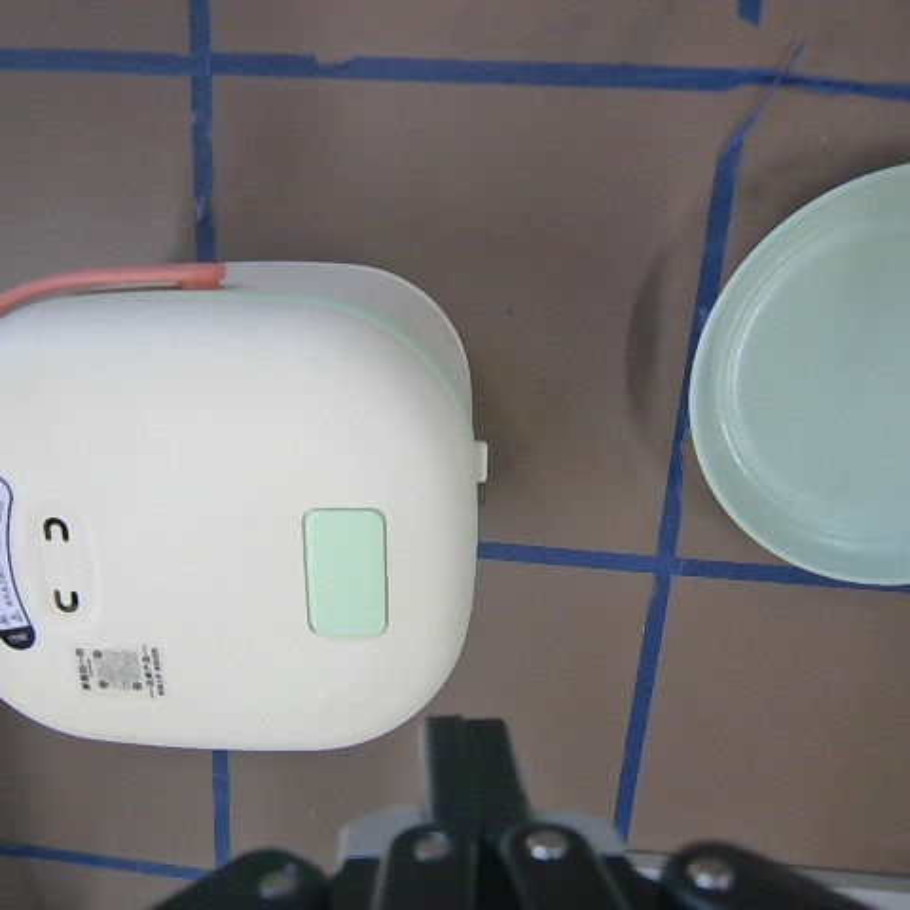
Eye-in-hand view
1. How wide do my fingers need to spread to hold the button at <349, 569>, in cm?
2.5
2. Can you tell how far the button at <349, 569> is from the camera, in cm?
27.5
